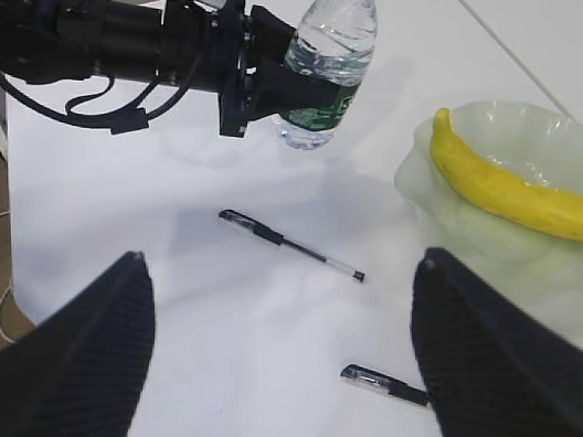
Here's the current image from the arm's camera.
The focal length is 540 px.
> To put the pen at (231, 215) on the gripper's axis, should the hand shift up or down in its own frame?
down
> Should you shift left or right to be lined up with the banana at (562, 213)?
right
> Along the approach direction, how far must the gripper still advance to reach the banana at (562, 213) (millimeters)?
313
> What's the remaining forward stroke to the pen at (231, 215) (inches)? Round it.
14
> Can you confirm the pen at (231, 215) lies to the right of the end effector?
no
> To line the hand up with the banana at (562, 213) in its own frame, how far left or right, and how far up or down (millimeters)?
257 to the right and 179 down
